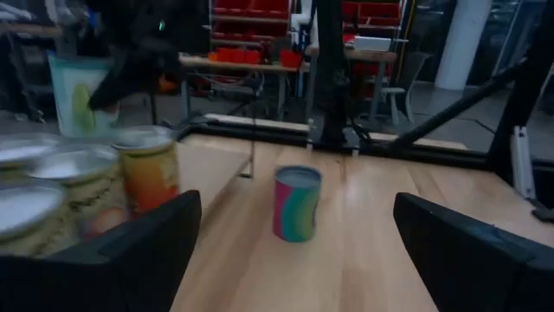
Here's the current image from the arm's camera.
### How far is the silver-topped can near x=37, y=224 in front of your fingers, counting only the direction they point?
53 millimetres more.

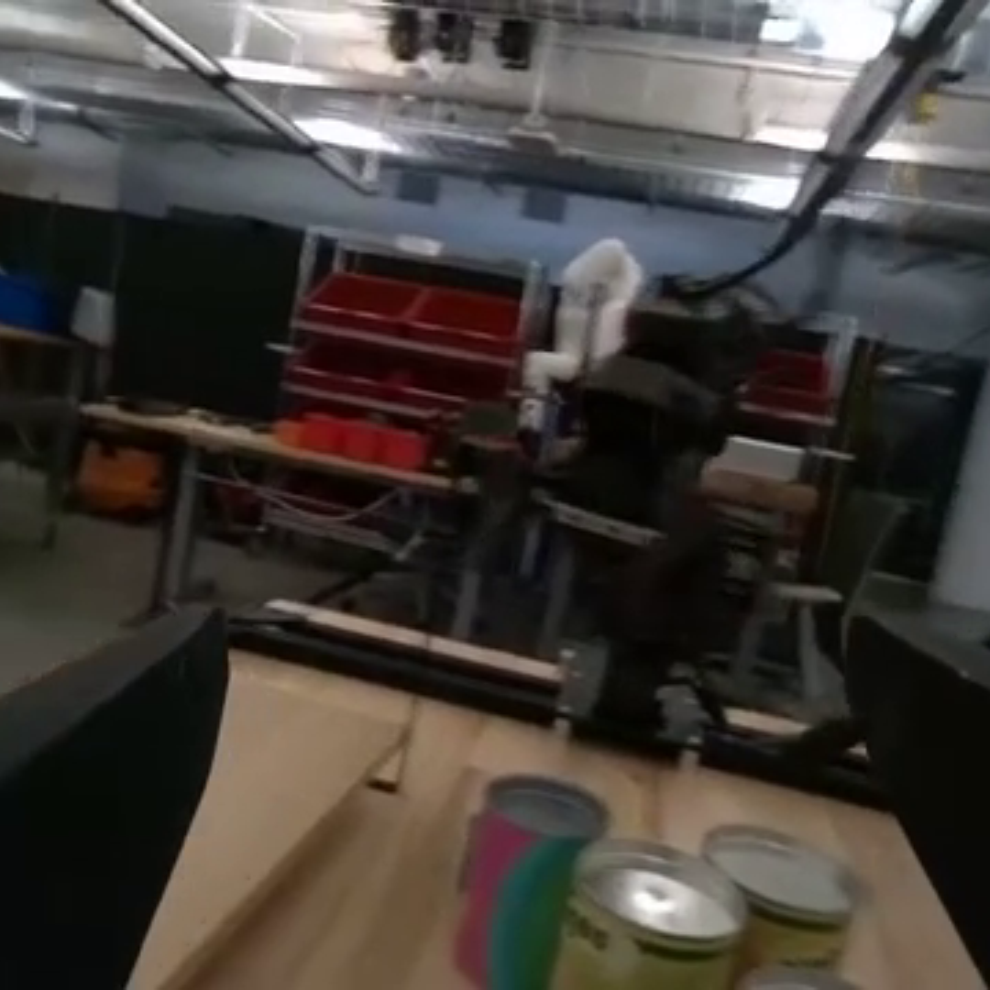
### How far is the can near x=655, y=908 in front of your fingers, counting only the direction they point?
167 millimetres more.

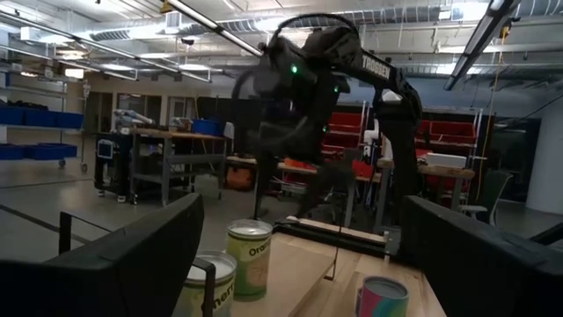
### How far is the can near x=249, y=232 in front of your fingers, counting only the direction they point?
229 millimetres more.

